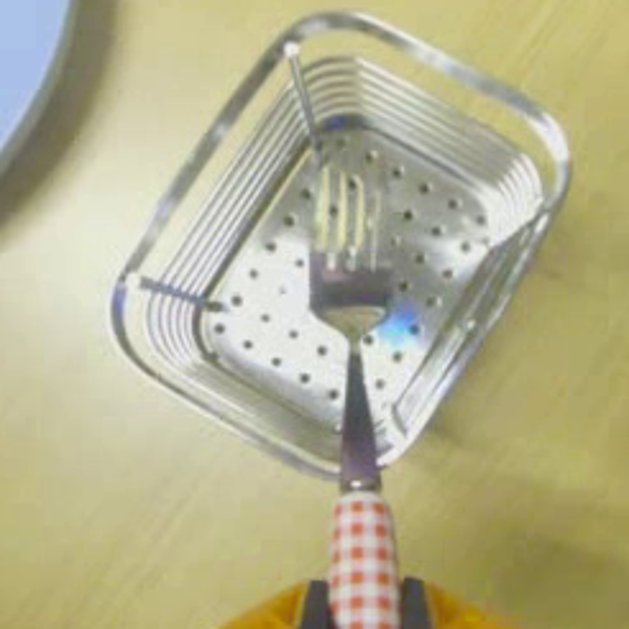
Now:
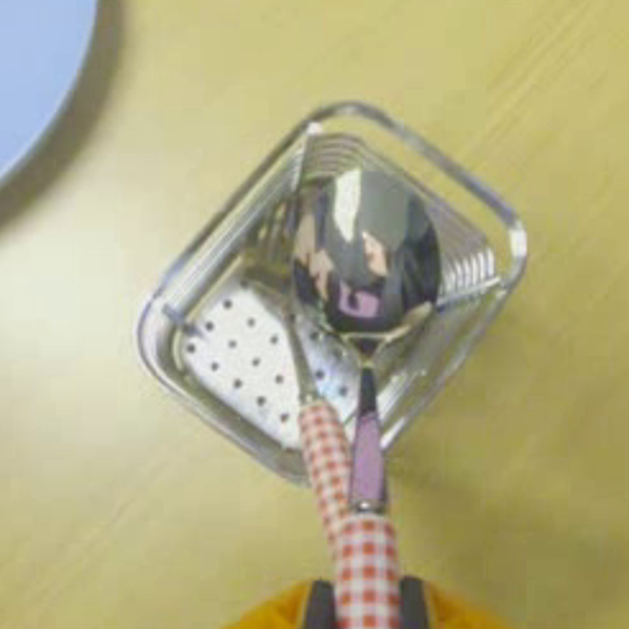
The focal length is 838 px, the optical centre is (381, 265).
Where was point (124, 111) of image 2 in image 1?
[126, 75]
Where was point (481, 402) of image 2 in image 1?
[560, 348]
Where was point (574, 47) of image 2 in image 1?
out of view
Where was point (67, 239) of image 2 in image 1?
[80, 217]
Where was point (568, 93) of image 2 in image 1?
out of view
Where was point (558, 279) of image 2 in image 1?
out of view
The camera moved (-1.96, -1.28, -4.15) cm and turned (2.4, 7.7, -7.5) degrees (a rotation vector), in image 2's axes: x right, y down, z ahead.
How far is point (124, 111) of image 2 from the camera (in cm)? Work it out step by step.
Match in image 1: (126, 75)
Lens distortion: too large to triangulate
Estimated depth ≈ 32.4 cm
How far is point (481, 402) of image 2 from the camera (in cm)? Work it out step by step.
Match in image 1: (560, 348)
Lens distortion: too large to triangulate
Estimated depth ≈ 32.7 cm
